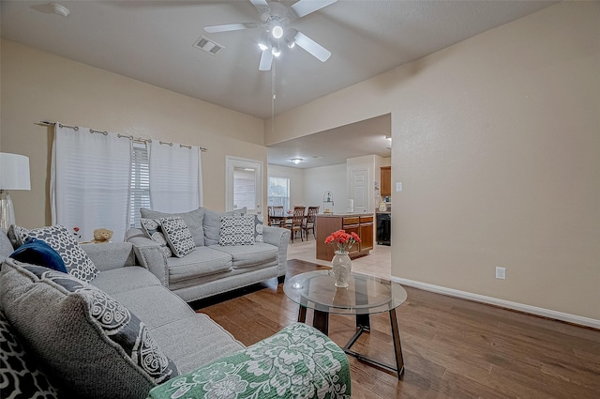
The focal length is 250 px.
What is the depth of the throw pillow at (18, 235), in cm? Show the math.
Endpoints: (15, 224), (15, 249)
Actual size: about 15.9 cm
Apparent size = 249 - 224 = 25 px
Depth = focal length * actual size / apparent size = 250 * 15.9 / 25 = 159.0 cm
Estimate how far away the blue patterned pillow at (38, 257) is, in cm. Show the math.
Endpoints: (9, 257), (67, 272)
Actual size: about 21.5 cm
Apparent size = sqrt((67 - 9)^2 + (272 - 257)^2) = 60 px
Depth = focal length * actual size / apparent size = 250 * 21.5 / 60 = 89.6 cm
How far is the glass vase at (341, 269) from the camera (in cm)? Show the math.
Endpoints: (341, 250), (341, 287)
Actual size: about 28.1 cm
Apparent size = 287 - 250 = 37 px
Depth = focal length * actual size / apparent size = 250 * 28.1 / 37 = 189.9 cm
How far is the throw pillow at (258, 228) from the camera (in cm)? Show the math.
Endpoints: (258, 214), (259, 242)
Actual size: about 37.2 cm
Apparent size = sqrt((259 - 258)^2 + (242 - 214)^2) = 28 px
Depth = focal length * actual size / apparent size = 250 * 37.2 / 28 = 332.1 cm
